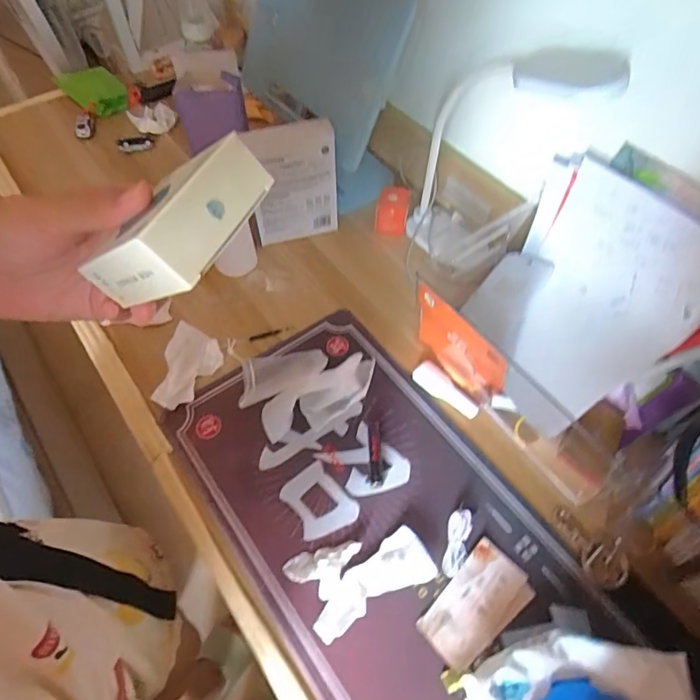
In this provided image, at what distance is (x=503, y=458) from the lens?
58.7cm

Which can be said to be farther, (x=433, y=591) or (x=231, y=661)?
(x=231, y=661)

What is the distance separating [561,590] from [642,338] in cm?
28.5

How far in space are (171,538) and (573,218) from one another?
1072 mm

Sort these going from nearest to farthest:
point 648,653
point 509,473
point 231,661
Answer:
point 648,653, point 509,473, point 231,661

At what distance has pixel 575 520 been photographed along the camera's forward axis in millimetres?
541

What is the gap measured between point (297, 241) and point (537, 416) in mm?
441

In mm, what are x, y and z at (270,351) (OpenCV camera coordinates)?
(-109, 2, 663)

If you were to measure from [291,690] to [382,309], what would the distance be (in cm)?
46.1

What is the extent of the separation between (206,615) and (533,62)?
1.150 m

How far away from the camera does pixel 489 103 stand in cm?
61.5

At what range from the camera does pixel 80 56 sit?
1220 mm

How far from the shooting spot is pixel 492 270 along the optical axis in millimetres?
665

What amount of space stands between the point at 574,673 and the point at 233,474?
395 mm

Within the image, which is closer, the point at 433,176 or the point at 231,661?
the point at 433,176

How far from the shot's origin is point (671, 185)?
494 millimetres

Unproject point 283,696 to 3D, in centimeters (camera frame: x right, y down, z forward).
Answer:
(-6.4, 33.1, 46.4)

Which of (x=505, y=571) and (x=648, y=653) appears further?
(x=505, y=571)

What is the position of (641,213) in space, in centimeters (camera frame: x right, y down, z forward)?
(31.6, -14.8, 52.5)

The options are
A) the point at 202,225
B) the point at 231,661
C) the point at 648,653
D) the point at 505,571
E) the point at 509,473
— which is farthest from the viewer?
the point at 231,661

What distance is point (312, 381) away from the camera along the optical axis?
1.942ft

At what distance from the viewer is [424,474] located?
58.1cm

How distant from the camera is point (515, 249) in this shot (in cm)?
66.6
